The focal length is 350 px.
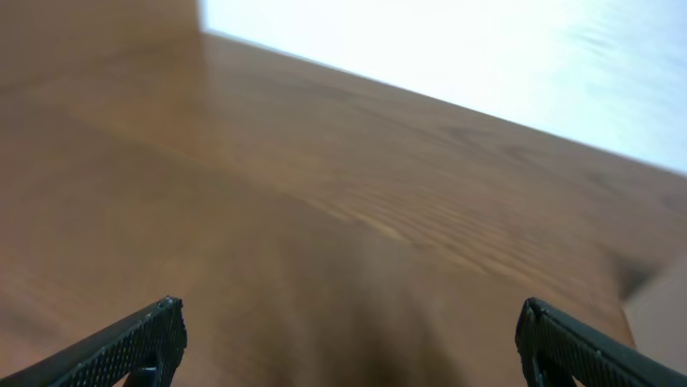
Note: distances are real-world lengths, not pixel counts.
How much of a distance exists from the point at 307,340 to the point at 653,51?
1.831 ft

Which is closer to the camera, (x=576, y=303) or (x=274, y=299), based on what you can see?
(x=274, y=299)

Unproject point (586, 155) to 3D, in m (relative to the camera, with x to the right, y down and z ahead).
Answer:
(0.358, -0.058, 0.514)

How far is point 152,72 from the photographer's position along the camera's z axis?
51.4 cm

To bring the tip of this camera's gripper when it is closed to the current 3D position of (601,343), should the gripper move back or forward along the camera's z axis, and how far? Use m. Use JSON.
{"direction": "back", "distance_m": 0.027}

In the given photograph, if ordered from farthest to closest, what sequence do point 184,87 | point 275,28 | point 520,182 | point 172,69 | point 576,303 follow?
point 275,28
point 172,69
point 184,87
point 520,182
point 576,303

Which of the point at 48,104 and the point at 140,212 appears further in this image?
the point at 48,104

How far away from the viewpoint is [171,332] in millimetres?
91

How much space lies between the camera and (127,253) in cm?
27.5

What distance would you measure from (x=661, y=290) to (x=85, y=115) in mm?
595

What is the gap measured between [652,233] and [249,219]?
446mm

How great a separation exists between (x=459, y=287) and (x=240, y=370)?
185mm

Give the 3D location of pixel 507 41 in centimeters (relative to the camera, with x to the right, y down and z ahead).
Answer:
(23.6, -22.4, 50.7)

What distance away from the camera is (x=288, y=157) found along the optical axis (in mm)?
403

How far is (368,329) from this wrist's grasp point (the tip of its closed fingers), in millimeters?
175

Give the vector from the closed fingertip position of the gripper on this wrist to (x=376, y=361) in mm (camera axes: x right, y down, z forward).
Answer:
(22, 82, 144)

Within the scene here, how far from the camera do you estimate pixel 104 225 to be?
29.3 centimetres

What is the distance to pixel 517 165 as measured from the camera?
1.524ft

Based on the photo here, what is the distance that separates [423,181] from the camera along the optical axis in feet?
1.33

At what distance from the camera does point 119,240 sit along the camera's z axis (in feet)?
0.93

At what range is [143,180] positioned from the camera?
1.116 feet

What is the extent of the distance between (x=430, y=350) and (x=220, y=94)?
42.6cm

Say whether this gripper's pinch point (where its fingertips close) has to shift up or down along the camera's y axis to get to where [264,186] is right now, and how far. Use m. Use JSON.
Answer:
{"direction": "up", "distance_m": 0.042}

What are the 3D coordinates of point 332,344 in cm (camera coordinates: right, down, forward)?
(-1.0, 10.5, 24.4)

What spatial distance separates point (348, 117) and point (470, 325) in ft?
1.05

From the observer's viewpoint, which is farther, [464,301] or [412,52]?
[412,52]

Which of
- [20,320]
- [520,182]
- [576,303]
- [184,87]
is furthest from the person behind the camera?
[184,87]
